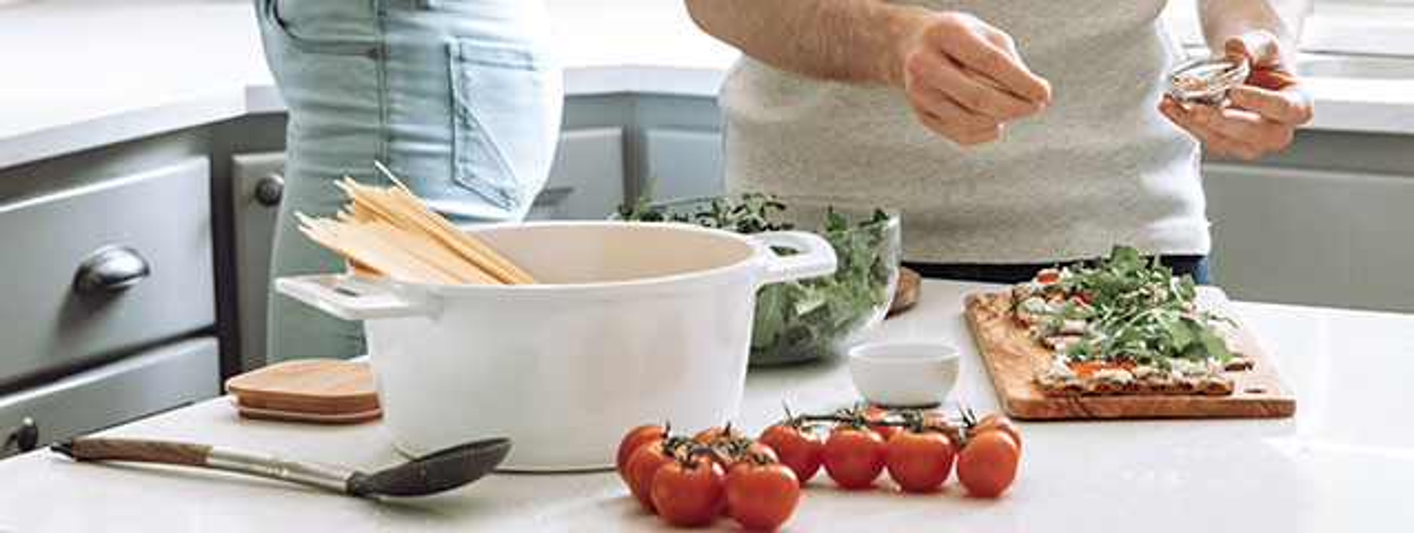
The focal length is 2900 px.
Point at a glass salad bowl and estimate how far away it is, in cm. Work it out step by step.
Pixel: (809, 298)
Endpoints: (627, 207), (886, 312)
Apparent size = sqrt((886 - 627)^2 + (312 - 207)^2) = 279 px
Physical size: about 20.6 cm
Depth = focal length * physical size / apparent size = 2900 * 20.6 / 279 = 214.1 cm
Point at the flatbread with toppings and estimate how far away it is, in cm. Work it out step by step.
Pixel: (1126, 329)
Endpoints: (1013, 303), (1250, 363)
Apparent size = sqrt((1250 - 1013)^2 + (363 - 303)^2) = 244 px
Physical size: about 17.5 cm
Depth = focal length * physical size / apparent size = 2900 * 17.5 / 244 = 208.0 cm
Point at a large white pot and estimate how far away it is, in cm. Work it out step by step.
Pixel: (569, 338)
Endpoints: (374, 369), (831, 267)
Apparent size = sqrt((831 - 374)^2 + (369 - 267)^2) = 468 px
Physical size: about 30.2 cm
Depth = focal length * physical size / apparent size = 2900 * 30.2 / 468 = 187.1 cm
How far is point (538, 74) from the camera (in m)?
2.894
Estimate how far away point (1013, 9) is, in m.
2.540
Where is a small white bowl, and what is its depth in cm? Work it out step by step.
Pixel: (904, 371)
Endpoints: (851, 371), (957, 371)
Apparent size = 957 - 851 = 106 px
Physical size: about 7.4 cm
Depth = focal length * physical size / apparent size = 2900 * 7.4 / 106 = 202.5 cm
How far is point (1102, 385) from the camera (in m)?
2.000
